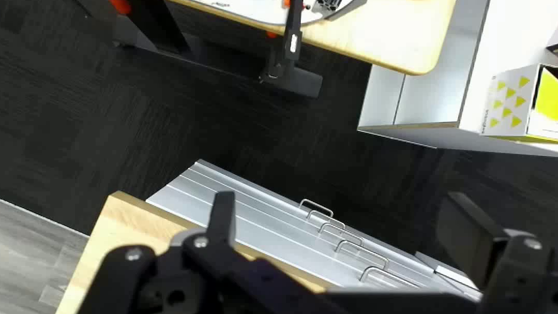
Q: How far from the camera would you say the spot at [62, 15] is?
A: 1.21 meters
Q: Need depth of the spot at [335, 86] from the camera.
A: 1.34 meters
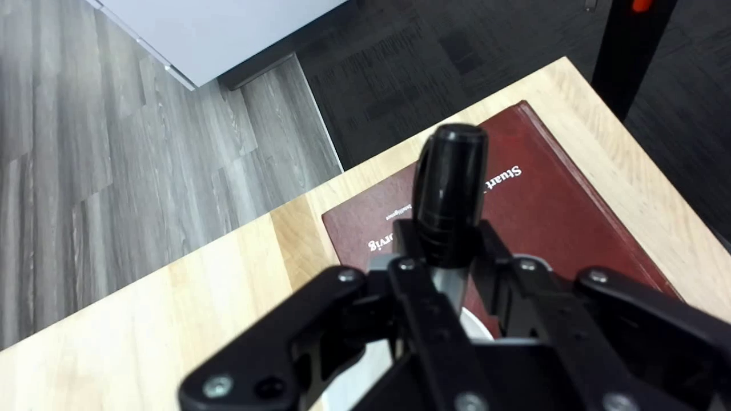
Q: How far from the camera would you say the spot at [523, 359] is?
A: 0.09 meters
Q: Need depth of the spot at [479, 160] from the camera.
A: 0.14 meters
